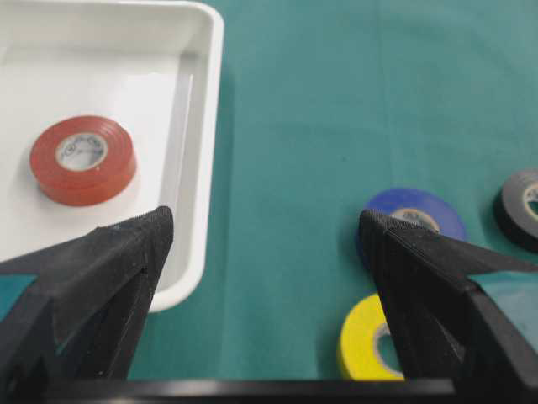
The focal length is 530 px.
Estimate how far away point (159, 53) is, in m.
0.49
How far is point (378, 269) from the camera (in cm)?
14.9
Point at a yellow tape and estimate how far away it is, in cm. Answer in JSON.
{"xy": [359, 358], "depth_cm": 31.5}
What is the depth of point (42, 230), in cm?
37.6
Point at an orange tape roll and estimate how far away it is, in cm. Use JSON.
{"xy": [82, 162], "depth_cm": 40.8}
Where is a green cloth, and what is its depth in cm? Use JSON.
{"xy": [354, 98], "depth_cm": 46.8}
